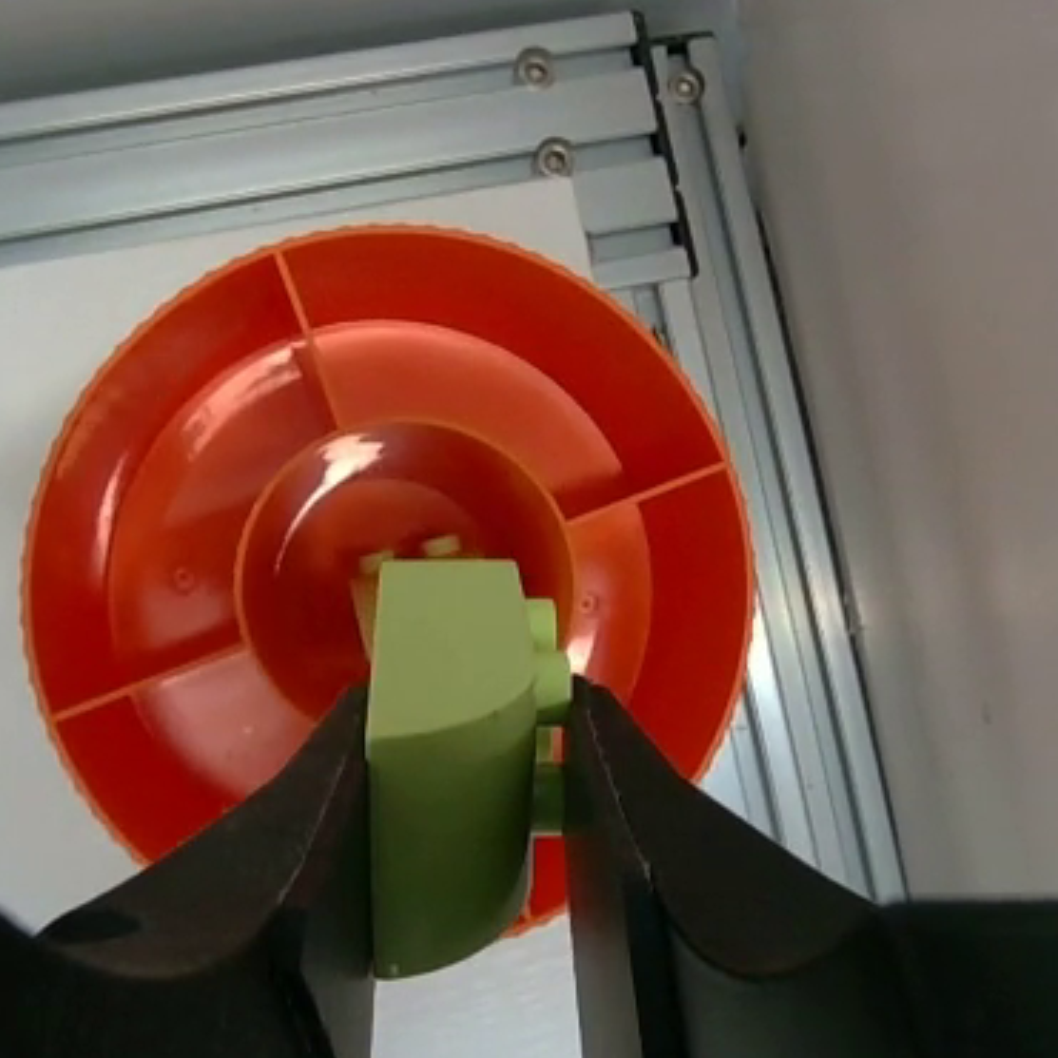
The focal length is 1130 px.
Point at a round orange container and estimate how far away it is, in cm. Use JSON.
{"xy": [363, 392], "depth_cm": 25.7}
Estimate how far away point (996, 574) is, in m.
0.279
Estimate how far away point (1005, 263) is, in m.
0.250
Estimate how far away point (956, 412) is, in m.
0.281
